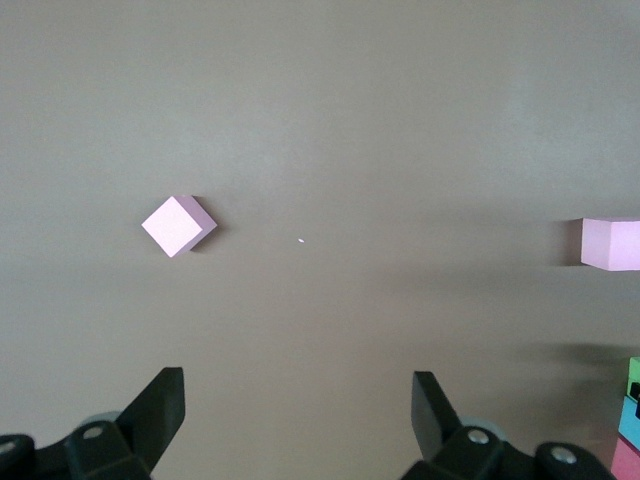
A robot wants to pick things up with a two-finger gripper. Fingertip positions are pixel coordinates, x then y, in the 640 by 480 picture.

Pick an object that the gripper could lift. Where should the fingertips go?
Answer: [[157, 205], [206, 244]]

